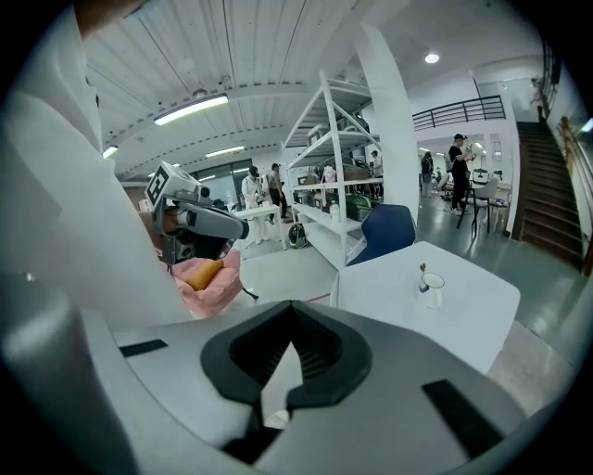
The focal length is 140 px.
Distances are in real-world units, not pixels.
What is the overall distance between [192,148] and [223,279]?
15.176ft

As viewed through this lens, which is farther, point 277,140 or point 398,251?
point 277,140

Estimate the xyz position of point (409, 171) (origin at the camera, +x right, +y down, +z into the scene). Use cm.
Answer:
(97.1, -54.8, 94.6)

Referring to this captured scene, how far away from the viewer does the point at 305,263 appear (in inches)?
78.87

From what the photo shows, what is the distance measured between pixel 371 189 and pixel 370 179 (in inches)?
15.07

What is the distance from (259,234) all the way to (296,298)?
6.255 feet

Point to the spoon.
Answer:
(422,274)

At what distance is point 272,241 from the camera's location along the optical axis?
2.936m

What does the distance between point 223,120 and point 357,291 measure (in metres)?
4.031

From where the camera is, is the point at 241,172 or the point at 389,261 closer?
the point at 389,261

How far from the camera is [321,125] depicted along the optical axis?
1.307m

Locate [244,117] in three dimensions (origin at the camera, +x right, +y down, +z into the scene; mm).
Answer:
(-1227, -2810, 2653)

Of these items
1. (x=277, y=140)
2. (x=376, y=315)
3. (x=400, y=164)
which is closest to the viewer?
(x=376, y=315)

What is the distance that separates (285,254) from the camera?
2347 millimetres

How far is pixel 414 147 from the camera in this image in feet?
2.843

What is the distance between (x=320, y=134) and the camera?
1.354 metres

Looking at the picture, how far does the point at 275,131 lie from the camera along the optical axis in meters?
3.805

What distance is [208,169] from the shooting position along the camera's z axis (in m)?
4.429
